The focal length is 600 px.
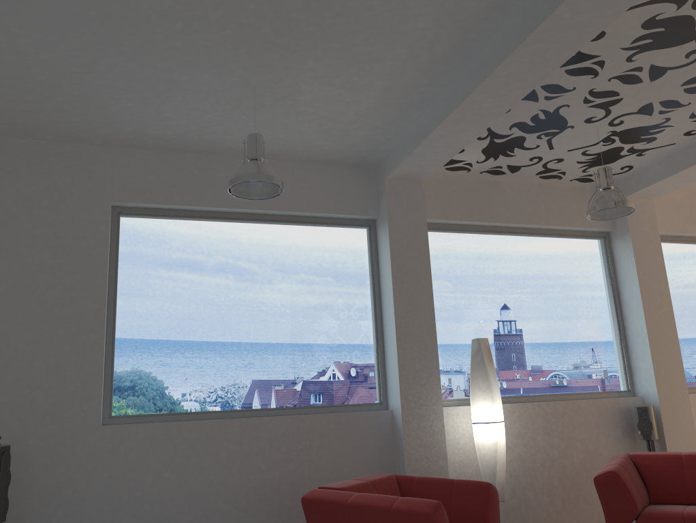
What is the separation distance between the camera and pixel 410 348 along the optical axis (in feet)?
17.5

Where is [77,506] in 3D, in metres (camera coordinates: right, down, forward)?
(-1.98, 1.79, 4.43)

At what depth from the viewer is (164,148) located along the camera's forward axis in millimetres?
5238

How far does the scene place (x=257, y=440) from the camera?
4937 mm

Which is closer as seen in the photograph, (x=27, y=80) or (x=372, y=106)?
(x=27, y=80)

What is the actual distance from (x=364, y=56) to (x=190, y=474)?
11.1 ft

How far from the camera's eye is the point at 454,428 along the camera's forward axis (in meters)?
5.50

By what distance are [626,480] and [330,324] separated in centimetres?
267

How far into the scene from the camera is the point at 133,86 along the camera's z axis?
4252 millimetres

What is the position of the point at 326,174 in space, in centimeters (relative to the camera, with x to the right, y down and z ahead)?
(-20, -83, 573)

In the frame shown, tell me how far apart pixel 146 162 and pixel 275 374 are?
214 cm

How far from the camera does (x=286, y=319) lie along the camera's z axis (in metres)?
5.39

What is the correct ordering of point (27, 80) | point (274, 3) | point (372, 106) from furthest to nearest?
1. point (372, 106)
2. point (27, 80)
3. point (274, 3)

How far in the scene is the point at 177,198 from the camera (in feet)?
17.1

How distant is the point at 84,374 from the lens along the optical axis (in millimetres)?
4656

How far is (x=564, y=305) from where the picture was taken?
6375 millimetres

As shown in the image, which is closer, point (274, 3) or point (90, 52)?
point (274, 3)

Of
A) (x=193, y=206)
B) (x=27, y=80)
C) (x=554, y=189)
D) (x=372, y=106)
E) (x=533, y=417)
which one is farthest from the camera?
(x=554, y=189)

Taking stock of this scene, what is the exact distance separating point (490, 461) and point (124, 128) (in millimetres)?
4074

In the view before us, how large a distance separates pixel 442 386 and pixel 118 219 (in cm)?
328

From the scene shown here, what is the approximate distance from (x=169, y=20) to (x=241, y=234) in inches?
87.9

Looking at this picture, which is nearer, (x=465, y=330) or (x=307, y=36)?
(x=307, y=36)

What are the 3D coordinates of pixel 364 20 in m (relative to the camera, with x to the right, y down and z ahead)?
(0.10, -1.46, 3.66)
